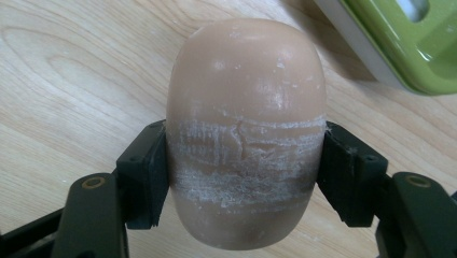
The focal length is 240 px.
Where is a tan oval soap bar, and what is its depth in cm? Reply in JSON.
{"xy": [246, 117], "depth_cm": 6.7}
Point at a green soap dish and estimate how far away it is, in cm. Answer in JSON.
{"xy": [399, 32], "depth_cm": 8.4}
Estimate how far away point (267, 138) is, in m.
0.070
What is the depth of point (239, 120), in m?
0.068
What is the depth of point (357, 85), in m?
0.128
